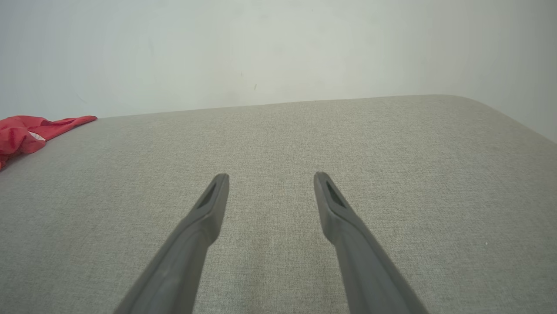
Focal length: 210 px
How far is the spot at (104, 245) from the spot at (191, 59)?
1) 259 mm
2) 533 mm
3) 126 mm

2) 533 mm

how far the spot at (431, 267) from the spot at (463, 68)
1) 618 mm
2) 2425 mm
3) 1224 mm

1) 618 mm

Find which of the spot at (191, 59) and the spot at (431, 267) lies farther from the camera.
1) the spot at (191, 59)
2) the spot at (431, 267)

1) the spot at (191, 59)

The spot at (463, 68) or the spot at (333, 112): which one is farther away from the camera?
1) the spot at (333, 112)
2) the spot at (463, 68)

2) the spot at (463, 68)

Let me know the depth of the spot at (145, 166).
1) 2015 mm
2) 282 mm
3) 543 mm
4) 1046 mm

2) 282 mm

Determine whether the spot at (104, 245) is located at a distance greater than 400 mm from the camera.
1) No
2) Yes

1) No

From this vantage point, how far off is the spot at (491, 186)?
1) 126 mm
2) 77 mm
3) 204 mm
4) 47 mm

3) 204 mm

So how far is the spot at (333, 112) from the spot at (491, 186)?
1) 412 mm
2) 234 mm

2) 234 mm

